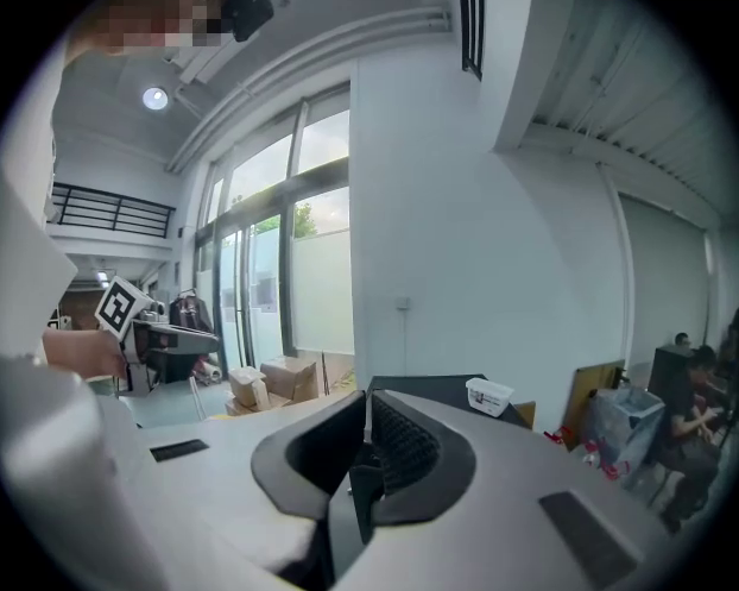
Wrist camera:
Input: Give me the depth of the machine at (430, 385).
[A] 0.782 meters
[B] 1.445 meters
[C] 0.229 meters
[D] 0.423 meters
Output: A
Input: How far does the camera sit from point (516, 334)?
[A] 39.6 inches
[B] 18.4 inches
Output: A
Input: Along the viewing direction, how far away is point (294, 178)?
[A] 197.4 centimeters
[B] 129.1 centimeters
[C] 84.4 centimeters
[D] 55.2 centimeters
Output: A
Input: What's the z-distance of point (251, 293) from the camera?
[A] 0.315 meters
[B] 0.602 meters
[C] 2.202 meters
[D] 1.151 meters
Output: C
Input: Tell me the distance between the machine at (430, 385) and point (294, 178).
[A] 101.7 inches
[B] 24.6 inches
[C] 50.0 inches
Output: A
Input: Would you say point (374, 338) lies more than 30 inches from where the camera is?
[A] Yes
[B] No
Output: A
